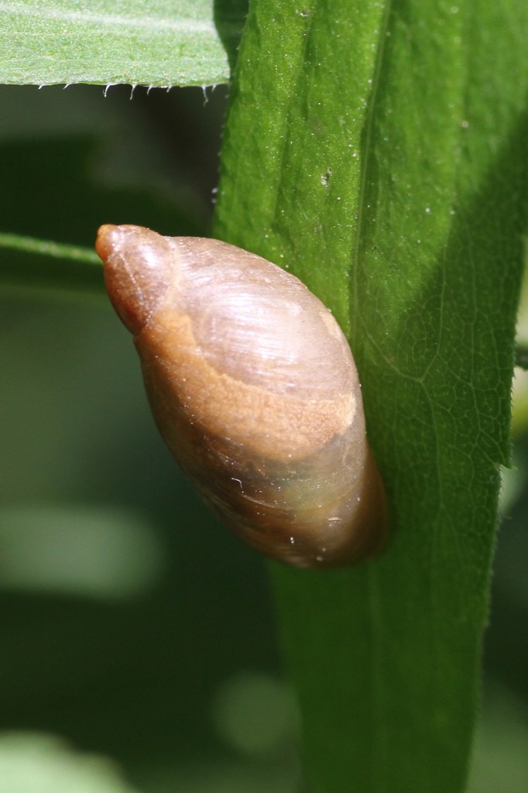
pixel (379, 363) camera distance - 4 cm.
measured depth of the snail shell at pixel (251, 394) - 4 cm.
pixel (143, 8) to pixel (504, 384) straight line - 2 cm.
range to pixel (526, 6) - 4 cm.
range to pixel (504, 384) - 4 cm.
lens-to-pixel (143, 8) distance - 5 cm.
